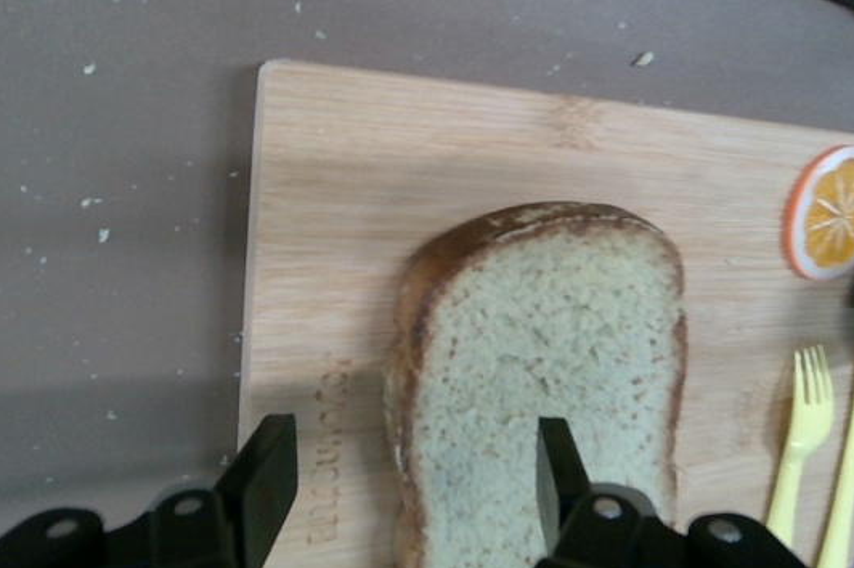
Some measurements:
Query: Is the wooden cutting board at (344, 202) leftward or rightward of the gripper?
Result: left
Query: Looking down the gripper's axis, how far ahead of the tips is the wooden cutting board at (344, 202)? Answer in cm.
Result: 3
